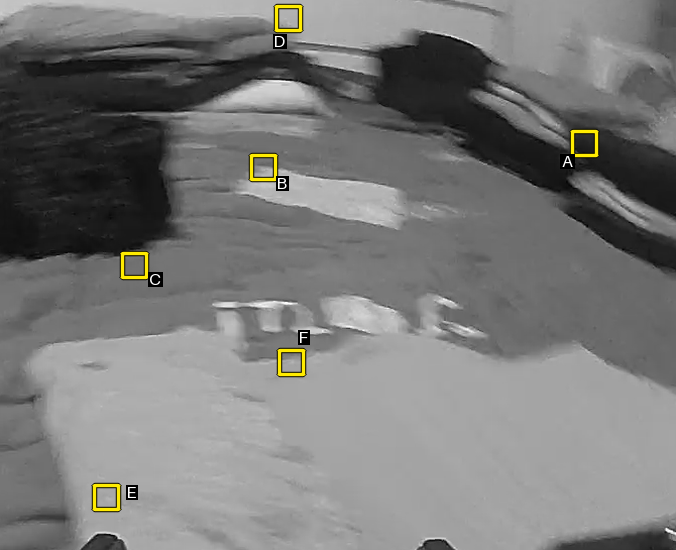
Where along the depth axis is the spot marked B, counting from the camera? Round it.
40in
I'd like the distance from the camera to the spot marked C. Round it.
23in
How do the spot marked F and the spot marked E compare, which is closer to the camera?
The spot marked E
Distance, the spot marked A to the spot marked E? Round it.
34in
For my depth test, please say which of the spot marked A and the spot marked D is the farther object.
The spot marked D
